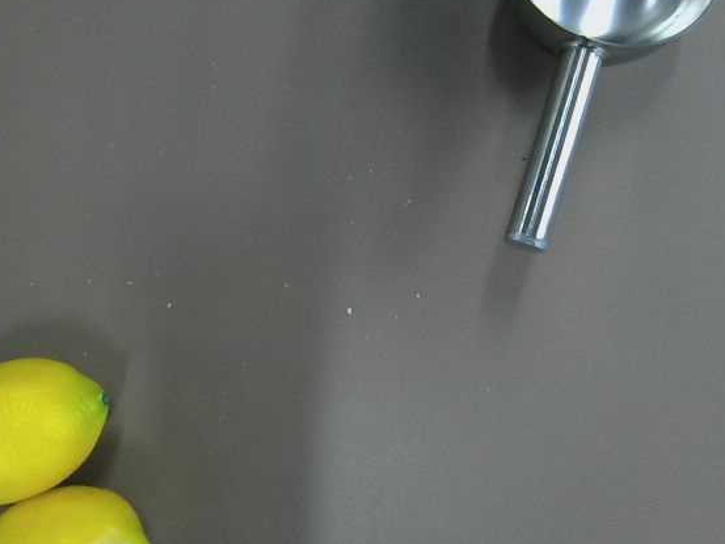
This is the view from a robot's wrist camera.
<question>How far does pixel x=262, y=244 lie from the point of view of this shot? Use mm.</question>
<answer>Close to 326 millimeters.</answer>
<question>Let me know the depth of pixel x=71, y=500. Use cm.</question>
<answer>Close to 29 centimeters.</answer>
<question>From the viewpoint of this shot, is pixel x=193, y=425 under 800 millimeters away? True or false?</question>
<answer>True.</answer>
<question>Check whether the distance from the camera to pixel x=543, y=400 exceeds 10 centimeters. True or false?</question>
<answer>True.</answer>
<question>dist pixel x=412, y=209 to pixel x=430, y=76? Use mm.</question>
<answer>Somewhere around 70 millimeters.</answer>
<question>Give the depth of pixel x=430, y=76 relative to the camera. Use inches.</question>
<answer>Pixel x=430, y=76 sits about 13 inches away.</answer>
